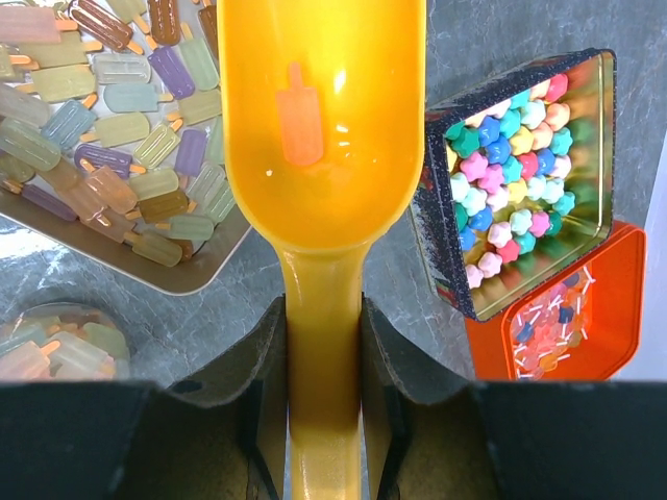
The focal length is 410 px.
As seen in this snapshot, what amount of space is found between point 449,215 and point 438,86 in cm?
10.1

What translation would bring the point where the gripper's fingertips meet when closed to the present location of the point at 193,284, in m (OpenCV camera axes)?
(-0.075, -0.002, 0.078)

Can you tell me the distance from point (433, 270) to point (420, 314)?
0.050 meters

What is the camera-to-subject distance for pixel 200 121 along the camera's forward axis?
0.792ft

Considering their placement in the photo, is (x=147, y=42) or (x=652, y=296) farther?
(x=652, y=296)

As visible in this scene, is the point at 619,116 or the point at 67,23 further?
the point at 619,116

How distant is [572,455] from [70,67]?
255 millimetres

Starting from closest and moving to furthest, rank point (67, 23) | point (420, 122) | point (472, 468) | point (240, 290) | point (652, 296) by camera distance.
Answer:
point (472, 468) < point (420, 122) < point (67, 23) < point (240, 290) < point (652, 296)

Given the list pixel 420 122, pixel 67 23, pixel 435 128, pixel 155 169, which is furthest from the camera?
pixel 435 128

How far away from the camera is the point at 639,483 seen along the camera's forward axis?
2.9cm

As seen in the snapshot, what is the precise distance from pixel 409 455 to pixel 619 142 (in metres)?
0.487

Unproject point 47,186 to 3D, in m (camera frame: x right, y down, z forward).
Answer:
(-0.151, -0.034, 0.214)

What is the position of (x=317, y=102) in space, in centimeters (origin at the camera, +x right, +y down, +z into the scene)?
(-0.4, -4.4, 12.0)

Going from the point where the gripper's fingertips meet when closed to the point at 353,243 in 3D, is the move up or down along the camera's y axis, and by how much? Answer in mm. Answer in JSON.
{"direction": "up", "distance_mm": 23}

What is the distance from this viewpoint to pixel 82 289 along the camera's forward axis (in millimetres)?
247

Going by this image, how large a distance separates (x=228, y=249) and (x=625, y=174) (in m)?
0.447

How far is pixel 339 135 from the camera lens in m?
0.123

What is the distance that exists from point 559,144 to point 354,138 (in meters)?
0.310

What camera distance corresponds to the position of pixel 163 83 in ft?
0.743

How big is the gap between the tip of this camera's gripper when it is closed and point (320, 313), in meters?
0.030

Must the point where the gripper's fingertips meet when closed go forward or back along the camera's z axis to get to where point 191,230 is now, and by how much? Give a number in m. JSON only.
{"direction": "forward", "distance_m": 0.109}

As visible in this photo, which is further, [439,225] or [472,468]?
[439,225]

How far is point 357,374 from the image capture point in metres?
0.126

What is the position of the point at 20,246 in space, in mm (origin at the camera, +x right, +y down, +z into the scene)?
(-174, -3, 226)

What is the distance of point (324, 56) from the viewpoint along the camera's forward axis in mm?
119

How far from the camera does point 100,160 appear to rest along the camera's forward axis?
0.733 ft

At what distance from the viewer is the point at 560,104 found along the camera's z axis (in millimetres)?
349
